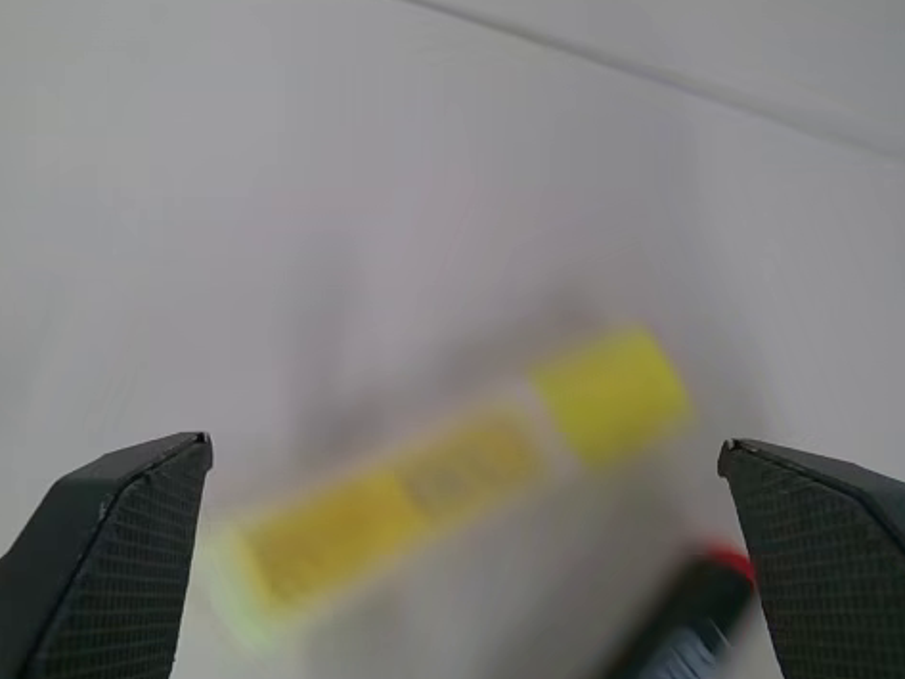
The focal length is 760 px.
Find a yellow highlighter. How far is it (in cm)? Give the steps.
Position in the image: (599, 400)
Opposite edges: (213, 600), (669, 361)
Size in the image = sqrt((669 - 213)^2 + (600 - 361)^2) = 515 px
Physical size: about 11.1 cm
Depth = focal length * physical size / size in the image = 760 * 11.1 / 515 = 16.4 cm
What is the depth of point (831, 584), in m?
0.08
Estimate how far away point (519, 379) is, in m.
0.17
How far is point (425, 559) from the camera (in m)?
0.15
